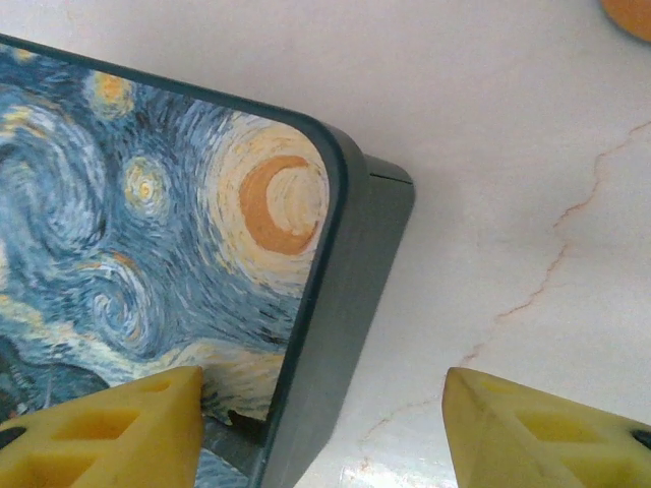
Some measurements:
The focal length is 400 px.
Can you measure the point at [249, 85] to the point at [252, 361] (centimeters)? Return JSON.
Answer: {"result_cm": 12.6}
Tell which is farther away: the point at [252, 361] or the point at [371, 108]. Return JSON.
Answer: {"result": "point at [371, 108]"}
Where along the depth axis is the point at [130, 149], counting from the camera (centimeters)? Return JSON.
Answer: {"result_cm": 9.6}
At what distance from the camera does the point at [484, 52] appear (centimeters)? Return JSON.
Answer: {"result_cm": 12.7}
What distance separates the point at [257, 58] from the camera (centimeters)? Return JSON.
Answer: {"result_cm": 16.7}
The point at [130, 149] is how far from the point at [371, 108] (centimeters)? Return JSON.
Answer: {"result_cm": 8.6}
